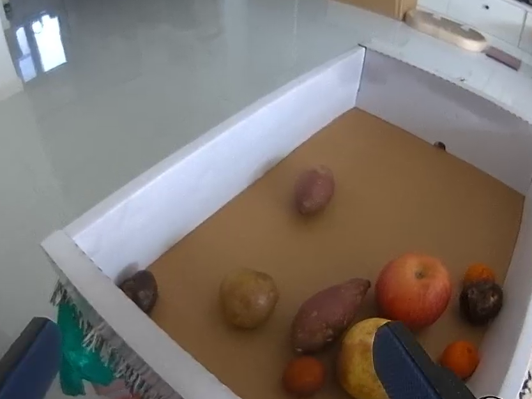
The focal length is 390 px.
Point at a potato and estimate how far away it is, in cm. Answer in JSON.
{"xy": [249, 299], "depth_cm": 29.7}
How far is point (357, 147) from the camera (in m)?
0.479
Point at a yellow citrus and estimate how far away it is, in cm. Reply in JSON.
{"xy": [361, 362], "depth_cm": 24.3}
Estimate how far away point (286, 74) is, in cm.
176.6
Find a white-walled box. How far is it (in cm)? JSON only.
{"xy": [214, 166], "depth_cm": 36.0}
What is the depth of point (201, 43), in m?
2.056
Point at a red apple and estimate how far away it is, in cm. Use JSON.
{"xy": [413, 291], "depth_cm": 27.6}
